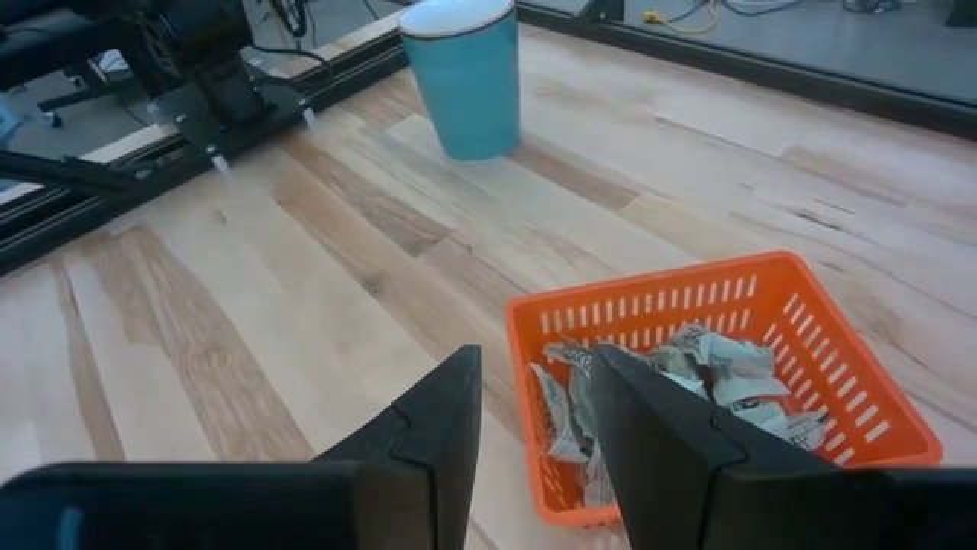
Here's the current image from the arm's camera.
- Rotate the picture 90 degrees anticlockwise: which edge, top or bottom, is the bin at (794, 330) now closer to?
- Top.
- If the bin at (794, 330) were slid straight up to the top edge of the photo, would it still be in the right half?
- Yes.
